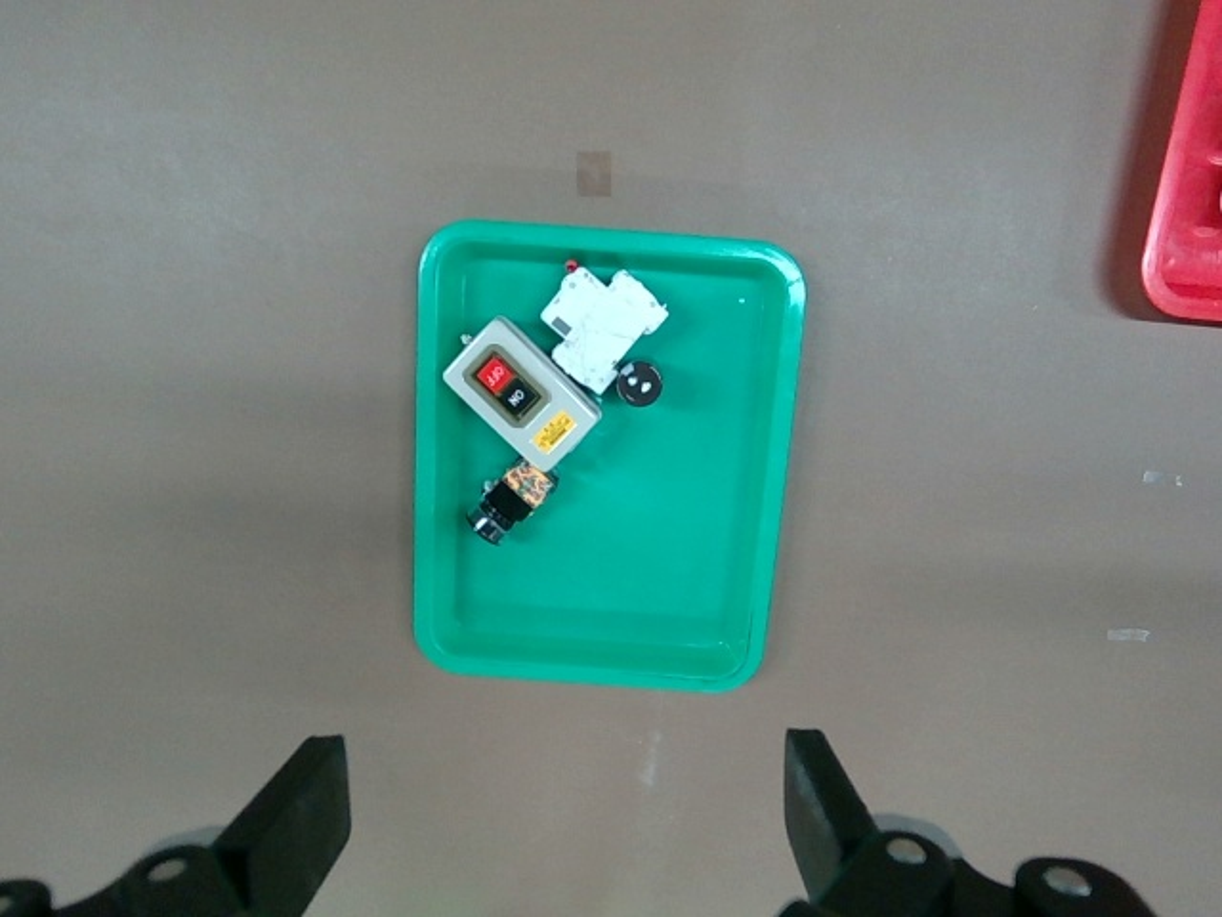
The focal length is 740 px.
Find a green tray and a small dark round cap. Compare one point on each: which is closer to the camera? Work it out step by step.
Green tray: at (634, 581), depth ~ 57.5 cm
Small dark round cap: at (638, 383), depth ~ 49.3 cm
Depths: 49.3 < 57.5
Closer: small dark round cap
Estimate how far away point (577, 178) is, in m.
0.51
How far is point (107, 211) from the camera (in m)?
0.52
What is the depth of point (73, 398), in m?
0.55
